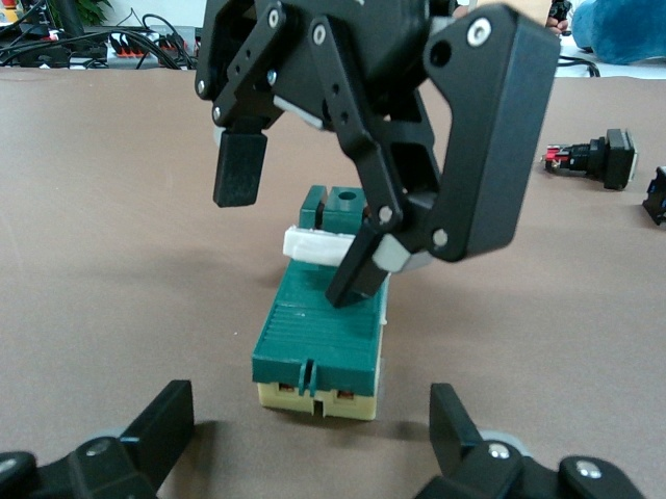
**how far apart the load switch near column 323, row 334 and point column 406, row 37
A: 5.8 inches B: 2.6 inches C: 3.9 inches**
C: 3.9 inches

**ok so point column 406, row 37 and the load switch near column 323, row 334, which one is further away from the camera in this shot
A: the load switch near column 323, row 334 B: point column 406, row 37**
A: the load switch near column 323, row 334

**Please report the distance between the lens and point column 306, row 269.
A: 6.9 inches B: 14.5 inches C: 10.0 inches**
A: 6.9 inches

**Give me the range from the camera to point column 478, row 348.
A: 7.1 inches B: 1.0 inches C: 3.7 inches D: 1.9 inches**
A: 7.1 inches

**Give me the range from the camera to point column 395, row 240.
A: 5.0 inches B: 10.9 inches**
A: 5.0 inches

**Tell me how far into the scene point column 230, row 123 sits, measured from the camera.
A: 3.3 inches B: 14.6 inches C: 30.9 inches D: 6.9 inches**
D: 6.9 inches

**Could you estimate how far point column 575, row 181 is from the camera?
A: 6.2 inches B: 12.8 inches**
B: 12.8 inches

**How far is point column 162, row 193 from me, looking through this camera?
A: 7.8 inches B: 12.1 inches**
B: 12.1 inches

